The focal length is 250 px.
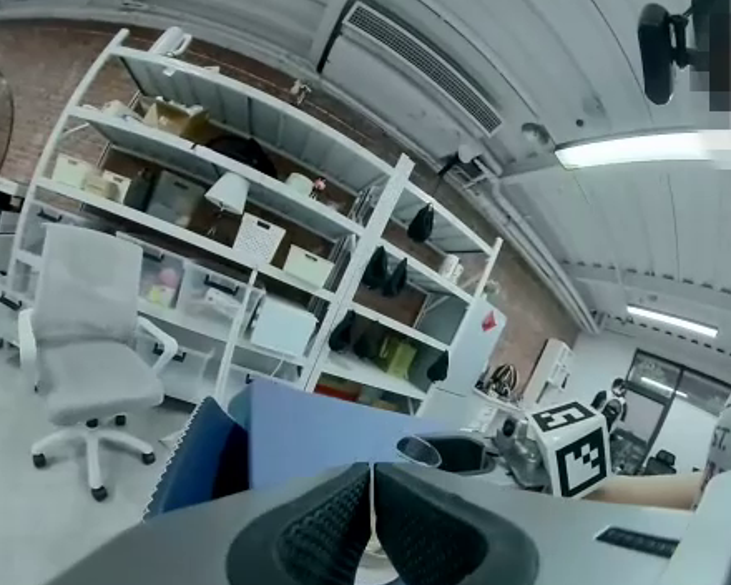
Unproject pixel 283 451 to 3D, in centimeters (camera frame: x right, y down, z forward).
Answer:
(-12.0, 22.3, 30.2)

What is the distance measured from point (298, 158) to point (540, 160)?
1.930m

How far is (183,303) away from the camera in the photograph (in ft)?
3.647

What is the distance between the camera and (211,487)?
229 mm

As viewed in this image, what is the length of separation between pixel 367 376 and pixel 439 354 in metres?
0.623

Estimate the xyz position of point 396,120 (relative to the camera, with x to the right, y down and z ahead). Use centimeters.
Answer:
(24.3, -141.3, 190.7)

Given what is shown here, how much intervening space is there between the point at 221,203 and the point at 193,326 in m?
0.639

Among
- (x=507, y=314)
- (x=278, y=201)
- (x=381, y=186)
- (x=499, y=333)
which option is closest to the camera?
(x=278, y=201)

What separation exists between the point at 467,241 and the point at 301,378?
5.081 feet

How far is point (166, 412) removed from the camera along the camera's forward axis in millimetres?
1096

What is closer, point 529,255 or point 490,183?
point 490,183

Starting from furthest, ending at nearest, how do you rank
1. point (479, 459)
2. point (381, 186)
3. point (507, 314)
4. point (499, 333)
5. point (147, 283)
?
1. point (507, 314)
2. point (499, 333)
3. point (381, 186)
4. point (147, 283)
5. point (479, 459)

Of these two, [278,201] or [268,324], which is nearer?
[268,324]

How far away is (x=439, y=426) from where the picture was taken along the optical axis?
2.201 feet

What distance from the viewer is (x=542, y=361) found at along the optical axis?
332.5 centimetres

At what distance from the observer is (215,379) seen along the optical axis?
120.6 cm

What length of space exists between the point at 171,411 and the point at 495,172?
3.035 metres

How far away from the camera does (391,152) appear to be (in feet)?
6.930

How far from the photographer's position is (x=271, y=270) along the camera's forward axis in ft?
4.246

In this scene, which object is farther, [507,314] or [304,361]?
[507,314]

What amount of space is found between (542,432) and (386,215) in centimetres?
143.0

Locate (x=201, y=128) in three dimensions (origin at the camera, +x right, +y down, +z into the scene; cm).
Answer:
(-94.1, -100.1, 123.9)

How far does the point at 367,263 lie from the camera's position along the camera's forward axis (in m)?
1.470
